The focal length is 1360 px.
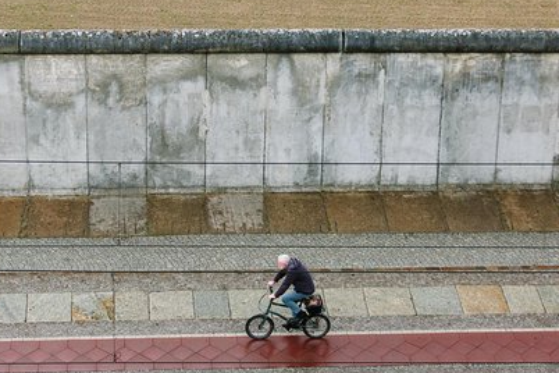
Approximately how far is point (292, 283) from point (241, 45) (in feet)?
16.8

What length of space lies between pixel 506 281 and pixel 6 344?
8352mm

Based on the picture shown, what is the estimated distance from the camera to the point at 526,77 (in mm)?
24798

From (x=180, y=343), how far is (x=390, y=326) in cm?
338

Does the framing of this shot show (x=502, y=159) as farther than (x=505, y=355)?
Yes

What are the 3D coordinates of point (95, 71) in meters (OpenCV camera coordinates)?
(-3.26, -2.03, 23.99)

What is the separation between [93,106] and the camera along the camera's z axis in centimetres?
2415

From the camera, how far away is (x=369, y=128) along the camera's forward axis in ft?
81.3

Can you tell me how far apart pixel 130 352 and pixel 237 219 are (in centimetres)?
415

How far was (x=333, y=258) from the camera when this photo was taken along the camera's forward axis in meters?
23.4

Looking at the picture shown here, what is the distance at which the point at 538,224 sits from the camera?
24.6m

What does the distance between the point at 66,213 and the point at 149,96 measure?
2.55 metres

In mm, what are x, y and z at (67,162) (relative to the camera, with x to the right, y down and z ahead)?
(-3816, -437, 24396)

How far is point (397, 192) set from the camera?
25114 mm

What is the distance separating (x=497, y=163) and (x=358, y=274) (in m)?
3.95

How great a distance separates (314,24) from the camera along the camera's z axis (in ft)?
109

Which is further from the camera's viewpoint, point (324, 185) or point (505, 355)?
point (324, 185)

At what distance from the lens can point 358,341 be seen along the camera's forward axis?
21465 mm

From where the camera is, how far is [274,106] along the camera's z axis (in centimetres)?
2448

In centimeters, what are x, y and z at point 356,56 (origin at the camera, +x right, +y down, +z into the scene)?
(138, -233, 2433)
